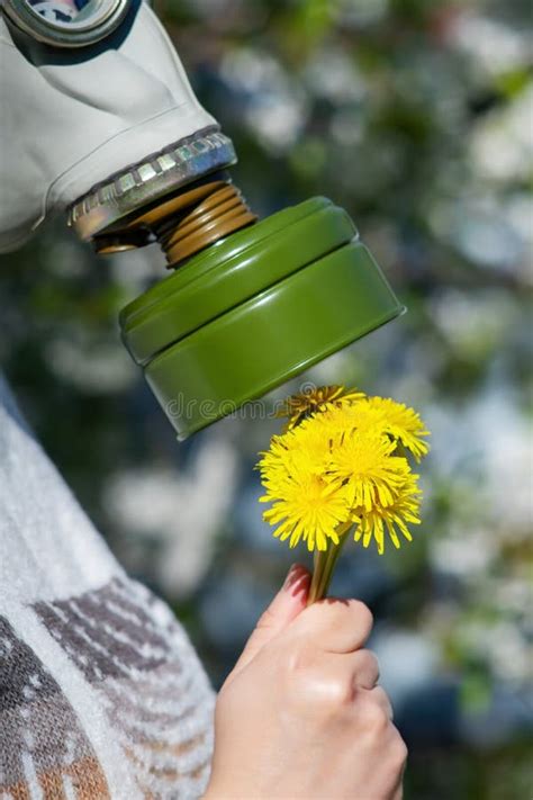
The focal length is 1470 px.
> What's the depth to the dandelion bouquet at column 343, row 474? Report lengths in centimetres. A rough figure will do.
About 59cm from the camera.
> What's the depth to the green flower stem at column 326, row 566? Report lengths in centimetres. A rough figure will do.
About 62cm from the camera.
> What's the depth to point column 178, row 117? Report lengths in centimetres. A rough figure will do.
About 64cm from the camera.
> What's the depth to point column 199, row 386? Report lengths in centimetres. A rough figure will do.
About 63cm from the camera.
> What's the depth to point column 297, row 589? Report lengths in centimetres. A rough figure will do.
About 64cm from the camera.
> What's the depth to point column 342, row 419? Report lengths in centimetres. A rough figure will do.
About 61cm from the camera.
